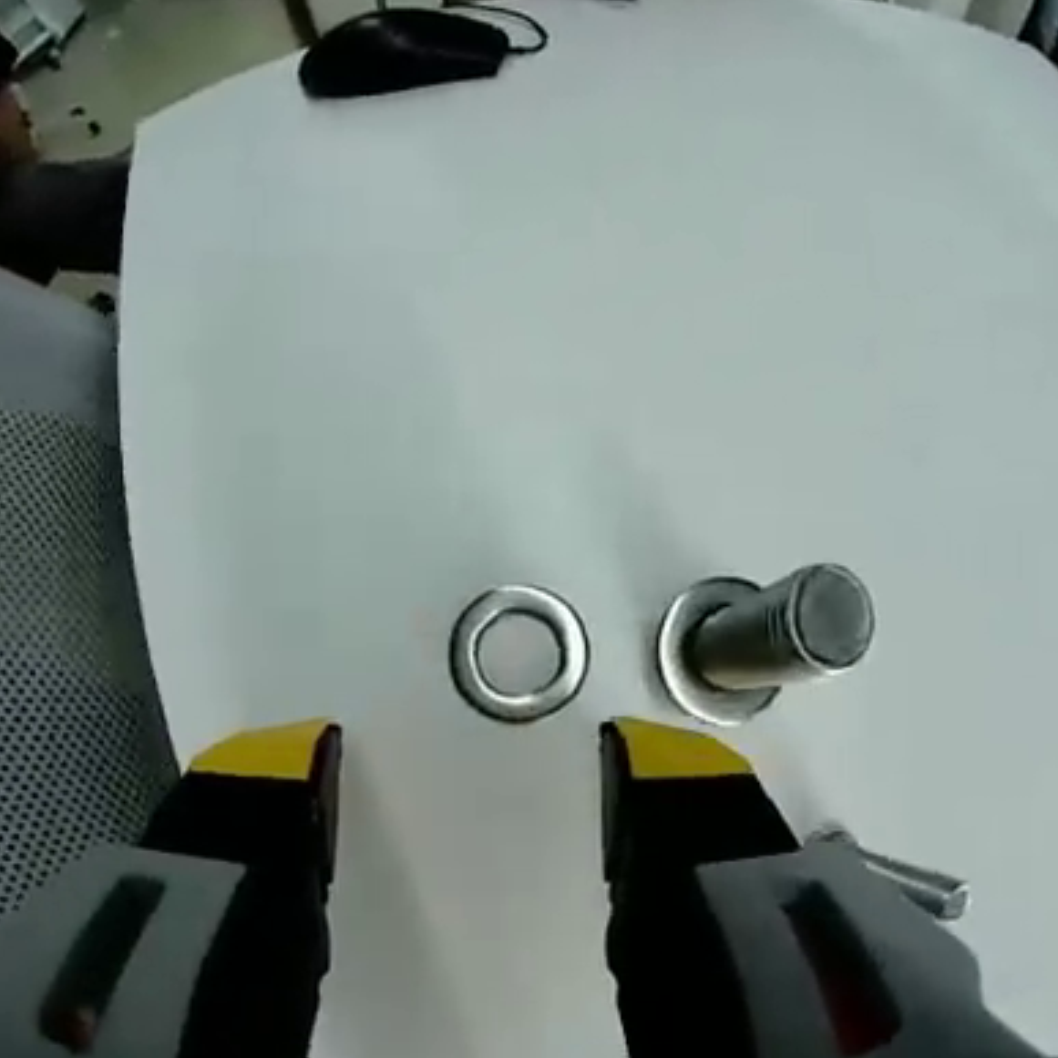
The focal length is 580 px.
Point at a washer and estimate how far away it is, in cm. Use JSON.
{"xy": [523, 600], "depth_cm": 15.0}
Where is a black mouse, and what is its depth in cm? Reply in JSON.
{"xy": [384, 50], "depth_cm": 23.5}
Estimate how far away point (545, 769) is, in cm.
13.2
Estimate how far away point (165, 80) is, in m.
1.986
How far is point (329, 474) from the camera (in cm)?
17.2
